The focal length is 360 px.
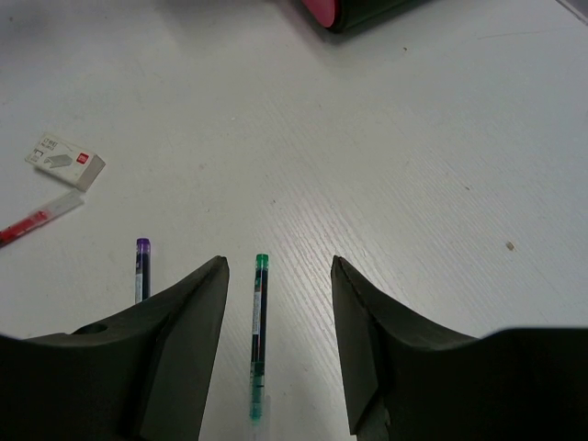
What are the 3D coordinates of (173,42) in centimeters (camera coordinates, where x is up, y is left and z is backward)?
(18.4, 12.2, -35.8)

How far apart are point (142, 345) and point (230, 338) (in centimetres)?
19.9

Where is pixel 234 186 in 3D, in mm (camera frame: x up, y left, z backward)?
(32, 49, -299)

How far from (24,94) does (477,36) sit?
44.3 cm

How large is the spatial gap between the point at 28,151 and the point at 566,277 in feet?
1.50

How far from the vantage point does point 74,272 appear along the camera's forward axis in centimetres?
27.7

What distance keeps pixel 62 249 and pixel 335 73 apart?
28.1 cm

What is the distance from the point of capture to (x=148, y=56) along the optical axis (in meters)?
0.35

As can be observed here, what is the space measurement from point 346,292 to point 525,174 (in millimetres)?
265

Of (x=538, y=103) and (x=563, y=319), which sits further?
(x=538, y=103)

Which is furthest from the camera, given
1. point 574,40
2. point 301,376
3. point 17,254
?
point 574,40

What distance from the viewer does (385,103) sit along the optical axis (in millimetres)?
325

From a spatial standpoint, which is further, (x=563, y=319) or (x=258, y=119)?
(x=258, y=119)

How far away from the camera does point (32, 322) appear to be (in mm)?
265

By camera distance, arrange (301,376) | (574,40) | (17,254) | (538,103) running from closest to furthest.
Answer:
(301,376)
(17,254)
(538,103)
(574,40)

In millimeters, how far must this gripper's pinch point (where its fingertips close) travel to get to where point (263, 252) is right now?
131

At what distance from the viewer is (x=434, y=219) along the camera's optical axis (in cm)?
28.5

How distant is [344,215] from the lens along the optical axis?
28.8cm

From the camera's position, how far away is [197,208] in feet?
0.96

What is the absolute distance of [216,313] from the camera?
0.13m

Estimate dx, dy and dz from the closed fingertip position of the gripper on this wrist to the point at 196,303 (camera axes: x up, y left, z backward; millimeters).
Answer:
(-5, 22, 47)

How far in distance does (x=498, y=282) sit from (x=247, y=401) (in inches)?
7.89

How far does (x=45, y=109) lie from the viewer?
1.095ft

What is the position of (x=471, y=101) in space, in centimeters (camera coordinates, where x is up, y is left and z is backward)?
(11.3, -16.1, -32.3)

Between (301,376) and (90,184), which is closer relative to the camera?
(301,376)

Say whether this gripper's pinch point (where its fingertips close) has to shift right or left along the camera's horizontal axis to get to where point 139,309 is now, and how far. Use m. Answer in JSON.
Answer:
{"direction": "left", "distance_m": 0.033}

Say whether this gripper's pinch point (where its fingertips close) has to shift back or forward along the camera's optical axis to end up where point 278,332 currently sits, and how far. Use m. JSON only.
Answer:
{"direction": "forward", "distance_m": 0.109}
